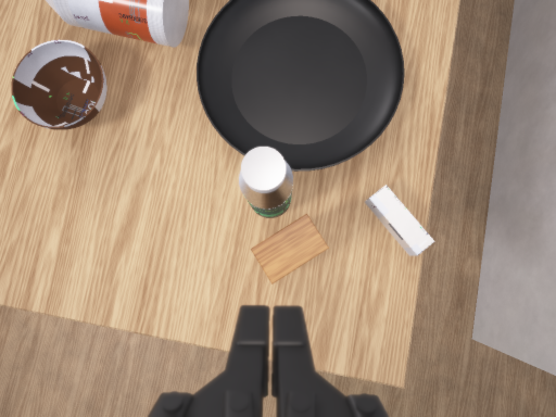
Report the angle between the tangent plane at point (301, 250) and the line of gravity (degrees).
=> 90
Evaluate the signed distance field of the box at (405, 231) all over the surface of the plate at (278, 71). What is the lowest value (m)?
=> 0.039
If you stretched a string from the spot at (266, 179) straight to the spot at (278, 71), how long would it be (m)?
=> 0.189
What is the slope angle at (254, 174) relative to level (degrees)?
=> 0
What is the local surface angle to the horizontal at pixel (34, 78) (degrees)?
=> 62
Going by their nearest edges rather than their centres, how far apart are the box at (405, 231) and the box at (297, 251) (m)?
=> 0.063
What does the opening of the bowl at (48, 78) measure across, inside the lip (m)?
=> 0.085
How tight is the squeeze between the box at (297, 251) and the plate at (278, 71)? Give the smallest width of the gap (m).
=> 0.047
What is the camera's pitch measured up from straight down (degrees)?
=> 7
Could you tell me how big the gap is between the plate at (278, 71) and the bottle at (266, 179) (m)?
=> 0.004
